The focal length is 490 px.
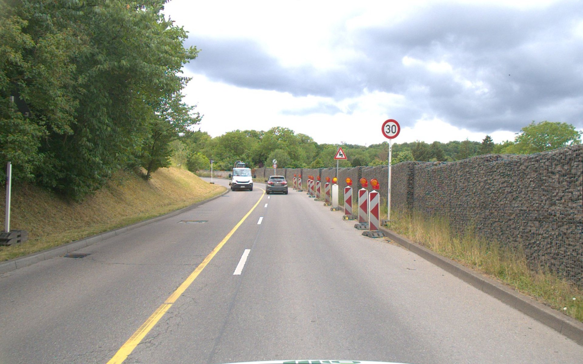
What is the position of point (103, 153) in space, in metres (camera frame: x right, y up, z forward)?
(-5.56, 0.69, 14.13)

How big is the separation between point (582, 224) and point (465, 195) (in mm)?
4215

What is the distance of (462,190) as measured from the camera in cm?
1107

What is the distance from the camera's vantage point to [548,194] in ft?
24.8

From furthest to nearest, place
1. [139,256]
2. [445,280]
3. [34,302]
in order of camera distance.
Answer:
[139,256], [445,280], [34,302]

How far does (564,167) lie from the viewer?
7201mm

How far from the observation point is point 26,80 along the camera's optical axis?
31.4 ft

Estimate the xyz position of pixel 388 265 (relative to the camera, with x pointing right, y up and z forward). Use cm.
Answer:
(172, -154, 916)

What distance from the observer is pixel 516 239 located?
854cm

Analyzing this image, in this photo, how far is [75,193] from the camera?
15.3m

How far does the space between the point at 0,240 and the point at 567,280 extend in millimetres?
10252

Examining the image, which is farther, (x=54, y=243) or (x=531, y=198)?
(x=54, y=243)

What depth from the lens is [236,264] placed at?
9.13 m

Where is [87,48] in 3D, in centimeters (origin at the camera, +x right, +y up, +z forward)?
(-466, 279, 1094)

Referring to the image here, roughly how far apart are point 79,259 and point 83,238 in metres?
2.23

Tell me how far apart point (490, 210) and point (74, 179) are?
1222 centimetres

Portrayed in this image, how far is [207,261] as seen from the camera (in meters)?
9.36

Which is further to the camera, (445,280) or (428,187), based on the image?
(428,187)

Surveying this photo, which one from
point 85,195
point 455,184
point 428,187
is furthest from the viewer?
point 85,195

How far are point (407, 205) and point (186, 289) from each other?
10.0 metres

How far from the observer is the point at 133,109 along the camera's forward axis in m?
15.9

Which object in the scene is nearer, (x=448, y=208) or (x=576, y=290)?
(x=576, y=290)

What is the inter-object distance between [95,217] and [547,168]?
13.5 m
